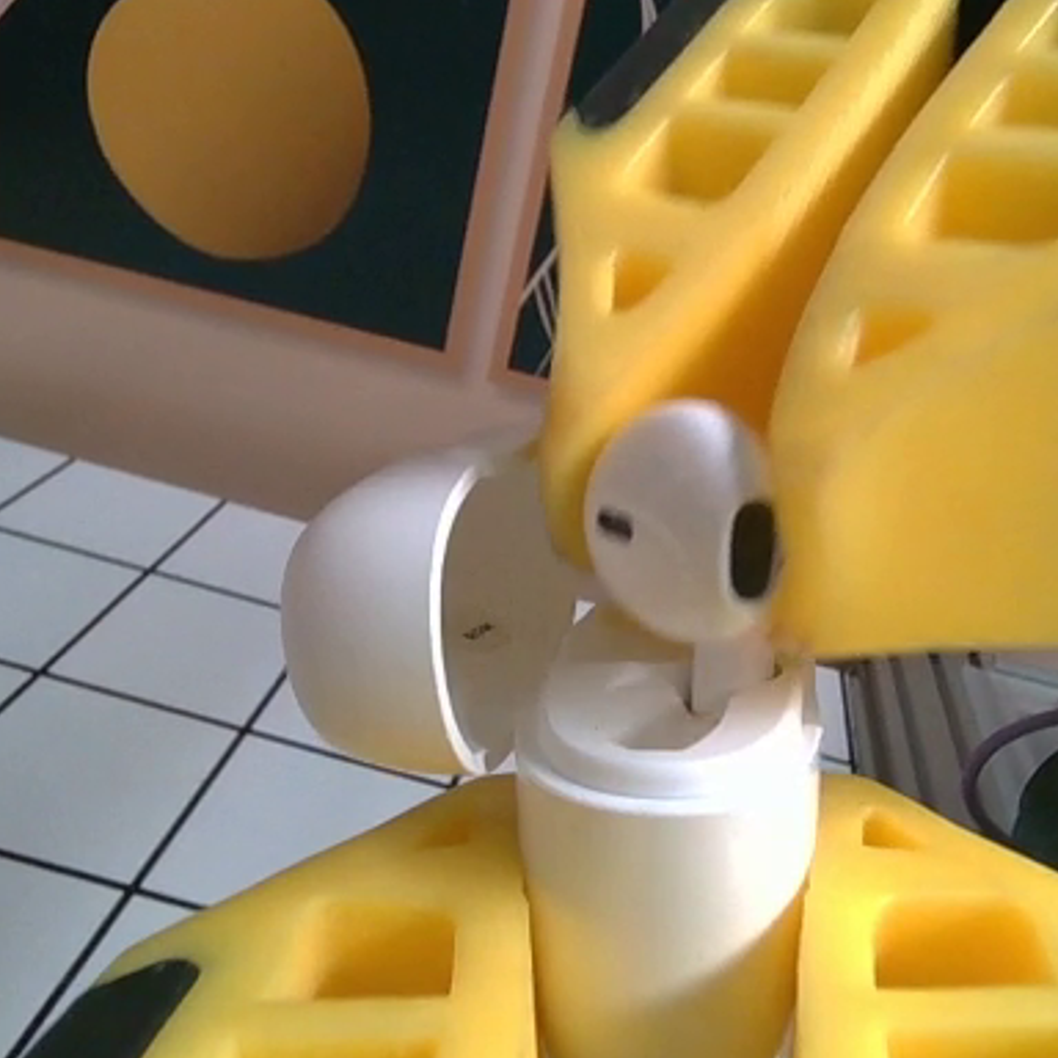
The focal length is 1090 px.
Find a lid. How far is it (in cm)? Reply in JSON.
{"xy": [433, 698], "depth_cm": 7.1}
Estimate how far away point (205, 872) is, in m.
0.427
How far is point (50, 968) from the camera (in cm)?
37.5
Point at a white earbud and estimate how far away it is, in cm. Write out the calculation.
Pixel: (679, 500)
Endpoints: (661, 406), (699, 642)
Size in the image = sqrt((699 - 661)**2 + (642 - 406)**2) = 239 px
Real size ~ 1.5 cm
Depth = focal length * real size / size in the image = 1090 * 1.5 / 239 = 6.8 cm
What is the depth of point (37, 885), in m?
0.403
